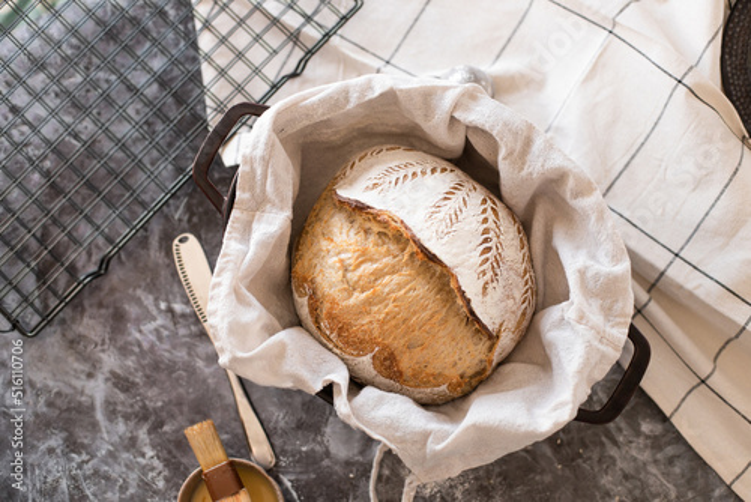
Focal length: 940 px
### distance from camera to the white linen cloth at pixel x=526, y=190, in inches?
27.9

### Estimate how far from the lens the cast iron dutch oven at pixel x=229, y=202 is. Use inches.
27.4

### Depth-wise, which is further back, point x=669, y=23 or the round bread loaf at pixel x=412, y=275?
point x=669, y=23

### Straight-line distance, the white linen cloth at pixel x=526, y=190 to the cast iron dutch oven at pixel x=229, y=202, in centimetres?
22.4

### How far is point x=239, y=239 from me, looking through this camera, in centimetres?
68.6

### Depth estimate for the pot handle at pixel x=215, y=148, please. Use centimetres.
68.8

